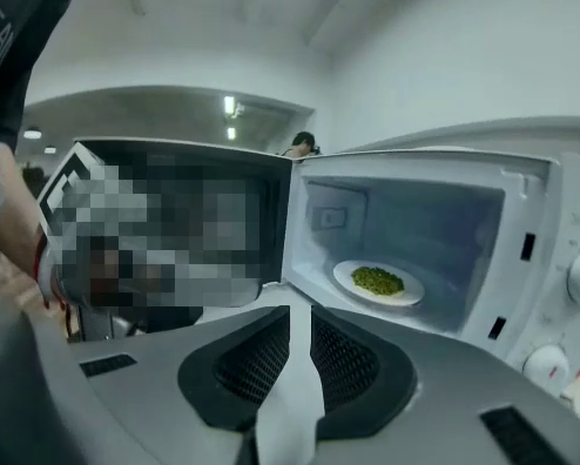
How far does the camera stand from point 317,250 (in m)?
0.391

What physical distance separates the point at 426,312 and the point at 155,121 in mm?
4258

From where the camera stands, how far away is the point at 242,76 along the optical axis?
1653 mm

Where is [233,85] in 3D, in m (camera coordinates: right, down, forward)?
(-0.691, -1.727, 1.658)

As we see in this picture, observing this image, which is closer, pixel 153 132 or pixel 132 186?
pixel 132 186

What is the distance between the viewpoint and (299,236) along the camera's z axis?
0.337 meters

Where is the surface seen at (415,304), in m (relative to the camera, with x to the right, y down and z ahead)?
(0.187, 0.112, 0.227)

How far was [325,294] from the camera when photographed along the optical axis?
276 millimetres

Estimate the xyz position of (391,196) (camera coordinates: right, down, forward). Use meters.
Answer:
(0.260, -0.089, 0.410)

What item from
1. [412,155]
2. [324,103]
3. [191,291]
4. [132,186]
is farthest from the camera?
[324,103]

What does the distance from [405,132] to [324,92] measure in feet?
5.137

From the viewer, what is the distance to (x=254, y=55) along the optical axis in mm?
1597

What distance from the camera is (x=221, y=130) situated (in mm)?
3119

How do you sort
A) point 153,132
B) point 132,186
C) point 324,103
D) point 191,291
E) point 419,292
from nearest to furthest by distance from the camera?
point 132,186 < point 419,292 < point 191,291 < point 324,103 < point 153,132

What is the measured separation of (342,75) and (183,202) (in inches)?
98.96

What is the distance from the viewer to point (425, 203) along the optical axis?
343mm

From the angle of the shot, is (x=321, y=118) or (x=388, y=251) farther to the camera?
(x=321, y=118)

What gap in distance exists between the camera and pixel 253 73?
167.2cm

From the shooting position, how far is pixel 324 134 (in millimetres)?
2118

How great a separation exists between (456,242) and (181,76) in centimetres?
271.8

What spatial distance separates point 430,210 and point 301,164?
1.018 feet

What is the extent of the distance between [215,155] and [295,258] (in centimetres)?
22.8

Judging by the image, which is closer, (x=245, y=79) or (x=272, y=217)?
(x=272, y=217)
